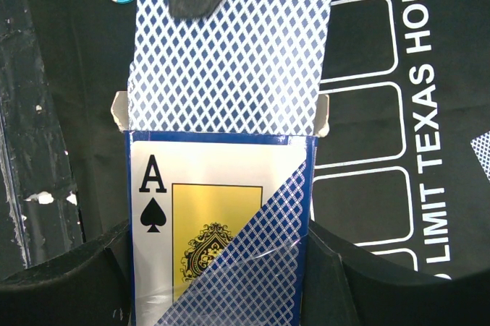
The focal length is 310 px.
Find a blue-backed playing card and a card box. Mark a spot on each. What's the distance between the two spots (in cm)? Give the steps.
Blue-backed playing card: at (226, 65), depth: about 10.2 cm
Card box: at (205, 209), depth: about 10.8 cm
Gap in the image plane: about 4.8 cm
Depth gap = 10.8 - 10.2 = 0.6 cm
Total distance = sqrt(gap in the image plane^2 + depth gap^2) = sqrt(4.8^2 + 0.6^2) = 4.8 cm
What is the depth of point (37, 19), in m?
0.304
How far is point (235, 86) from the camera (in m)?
0.102
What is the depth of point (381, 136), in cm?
29.0
